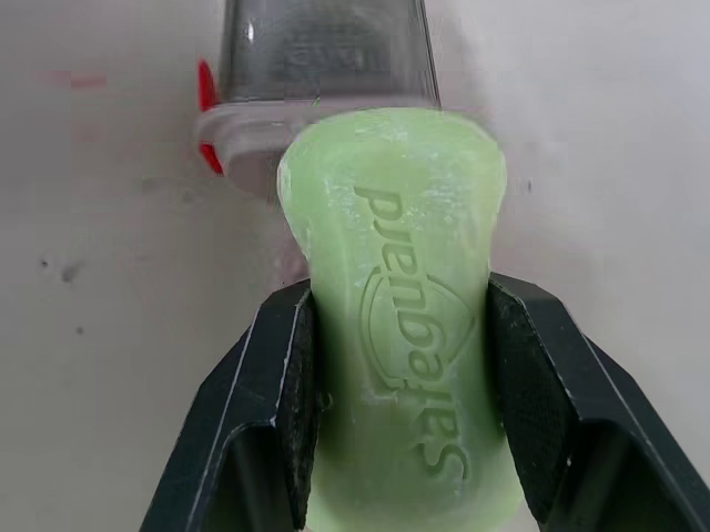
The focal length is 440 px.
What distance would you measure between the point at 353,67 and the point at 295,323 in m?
0.07

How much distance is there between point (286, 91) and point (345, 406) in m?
0.07

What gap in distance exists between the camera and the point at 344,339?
3.12 inches

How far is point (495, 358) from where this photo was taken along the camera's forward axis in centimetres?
8.1

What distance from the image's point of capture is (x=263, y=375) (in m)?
0.06

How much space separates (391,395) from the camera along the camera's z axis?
0.249 ft

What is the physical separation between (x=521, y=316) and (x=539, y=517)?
0.03 m

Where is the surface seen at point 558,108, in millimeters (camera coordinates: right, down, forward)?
(69, -54, 145)

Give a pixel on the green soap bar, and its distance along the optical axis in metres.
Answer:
(389, 190), 0.084 metres

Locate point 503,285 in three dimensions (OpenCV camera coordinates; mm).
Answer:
(28, 4, 82)

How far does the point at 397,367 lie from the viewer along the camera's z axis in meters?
0.08

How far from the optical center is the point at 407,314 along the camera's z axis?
0.257 ft

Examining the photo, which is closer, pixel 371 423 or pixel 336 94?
pixel 371 423

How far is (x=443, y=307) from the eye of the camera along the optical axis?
0.260 ft

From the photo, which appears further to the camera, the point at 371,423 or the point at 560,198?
the point at 560,198

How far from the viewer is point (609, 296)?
12.4cm

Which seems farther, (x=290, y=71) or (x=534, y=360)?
(x=290, y=71)
